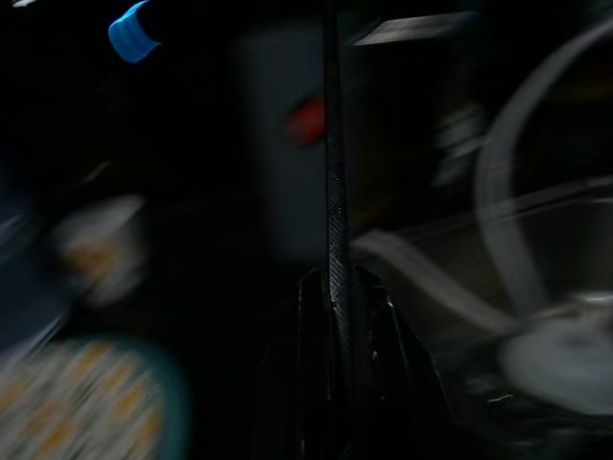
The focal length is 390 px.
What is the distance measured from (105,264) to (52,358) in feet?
0.469

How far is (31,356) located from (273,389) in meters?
0.337

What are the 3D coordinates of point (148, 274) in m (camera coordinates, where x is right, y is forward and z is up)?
(-0.182, 0.454, -0.051)

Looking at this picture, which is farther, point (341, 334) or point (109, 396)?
point (109, 396)

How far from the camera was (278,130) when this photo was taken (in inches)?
16.95

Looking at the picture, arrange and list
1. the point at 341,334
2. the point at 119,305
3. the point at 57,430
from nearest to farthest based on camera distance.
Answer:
the point at 341,334 < the point at 57,430 < the point at 119,305

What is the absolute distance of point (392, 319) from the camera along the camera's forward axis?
7.9 centimetres

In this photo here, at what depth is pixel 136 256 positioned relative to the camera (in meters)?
0.445

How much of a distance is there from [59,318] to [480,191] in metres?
0.471

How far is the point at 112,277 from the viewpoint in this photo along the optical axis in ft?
1.436

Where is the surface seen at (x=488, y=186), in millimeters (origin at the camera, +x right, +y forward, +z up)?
(212, 454, 51)

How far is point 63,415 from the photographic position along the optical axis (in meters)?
0.248

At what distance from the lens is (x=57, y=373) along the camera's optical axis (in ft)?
0.926

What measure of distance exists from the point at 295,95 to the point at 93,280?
29.7 centimetres

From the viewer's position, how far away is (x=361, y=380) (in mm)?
70

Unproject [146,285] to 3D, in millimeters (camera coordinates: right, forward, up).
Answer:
(-177, 435, -61)

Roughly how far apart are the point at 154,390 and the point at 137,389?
0.042 ft

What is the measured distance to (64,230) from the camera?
1.394ft

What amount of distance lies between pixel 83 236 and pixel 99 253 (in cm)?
2.5

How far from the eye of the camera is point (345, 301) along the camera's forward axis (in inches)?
3.33

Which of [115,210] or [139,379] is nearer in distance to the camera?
[139,379]

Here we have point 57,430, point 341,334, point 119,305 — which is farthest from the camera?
point 119,305

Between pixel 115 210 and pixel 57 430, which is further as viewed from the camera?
pixel 115 210
